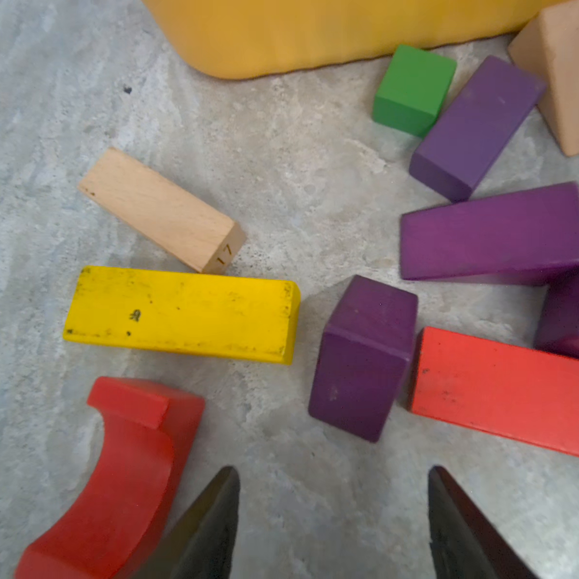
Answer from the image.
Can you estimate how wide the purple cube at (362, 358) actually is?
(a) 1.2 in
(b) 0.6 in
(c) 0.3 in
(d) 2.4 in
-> a
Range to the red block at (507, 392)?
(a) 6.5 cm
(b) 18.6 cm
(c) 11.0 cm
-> c
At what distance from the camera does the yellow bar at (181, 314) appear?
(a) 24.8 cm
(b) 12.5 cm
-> b
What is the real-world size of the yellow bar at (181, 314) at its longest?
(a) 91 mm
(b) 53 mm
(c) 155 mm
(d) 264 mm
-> a
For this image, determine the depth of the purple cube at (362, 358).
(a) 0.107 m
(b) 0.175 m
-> a
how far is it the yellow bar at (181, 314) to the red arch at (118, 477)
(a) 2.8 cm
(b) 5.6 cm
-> b
